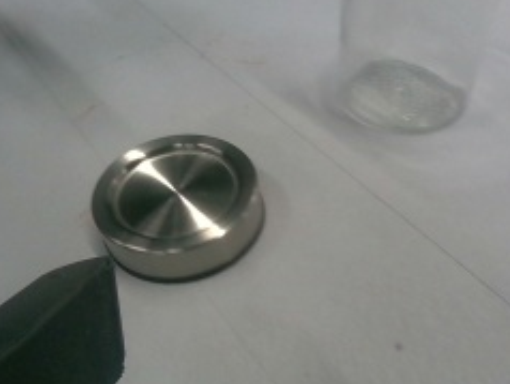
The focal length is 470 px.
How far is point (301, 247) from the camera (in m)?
0.205
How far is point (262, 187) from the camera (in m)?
0.228
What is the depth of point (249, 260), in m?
0.201
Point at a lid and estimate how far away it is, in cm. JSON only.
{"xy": [178, 204], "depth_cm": 19.7}
